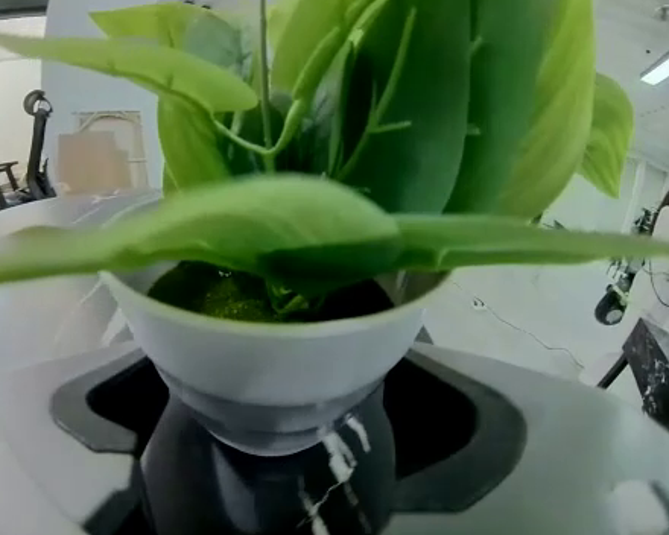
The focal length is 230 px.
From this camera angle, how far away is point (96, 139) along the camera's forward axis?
128.6 cm

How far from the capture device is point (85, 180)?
4.302 ft

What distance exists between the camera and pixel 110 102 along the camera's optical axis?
4.155 feet

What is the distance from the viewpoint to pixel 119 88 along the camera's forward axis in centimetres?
127.1

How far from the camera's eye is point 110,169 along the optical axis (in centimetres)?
149.4

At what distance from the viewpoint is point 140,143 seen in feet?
5.57

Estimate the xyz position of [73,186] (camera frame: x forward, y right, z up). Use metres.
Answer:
(1.227, -2.469, 0.709)

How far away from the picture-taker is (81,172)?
4.119 feet

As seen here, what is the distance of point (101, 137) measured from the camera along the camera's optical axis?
1321 millimetres

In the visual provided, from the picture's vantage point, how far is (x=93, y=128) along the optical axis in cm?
122.7

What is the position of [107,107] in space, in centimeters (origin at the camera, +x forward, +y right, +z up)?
(126.4, -228.1, 162.7)
